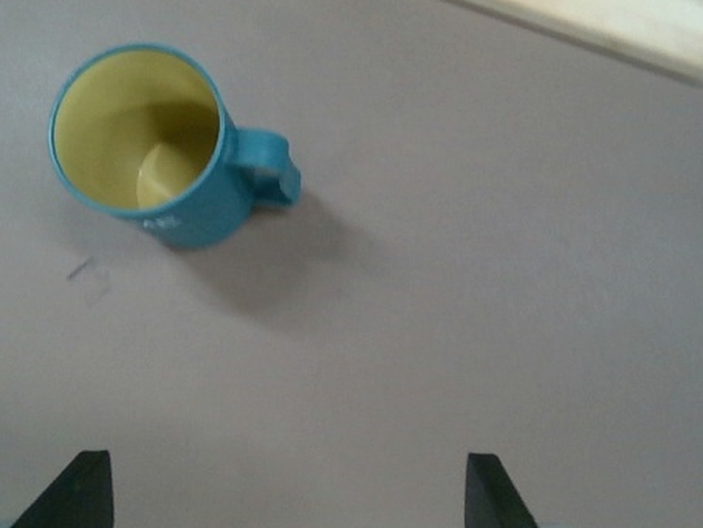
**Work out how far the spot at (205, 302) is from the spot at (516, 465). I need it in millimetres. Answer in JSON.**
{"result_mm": 196}

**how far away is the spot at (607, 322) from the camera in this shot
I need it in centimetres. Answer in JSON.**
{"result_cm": 33.7}

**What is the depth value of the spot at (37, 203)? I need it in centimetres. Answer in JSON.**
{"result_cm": 36.4}

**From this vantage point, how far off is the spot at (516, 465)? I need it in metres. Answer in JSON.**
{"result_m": 0.326}

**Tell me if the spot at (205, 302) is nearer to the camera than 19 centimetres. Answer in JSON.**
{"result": false}

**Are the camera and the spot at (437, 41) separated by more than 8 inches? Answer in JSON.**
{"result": true}

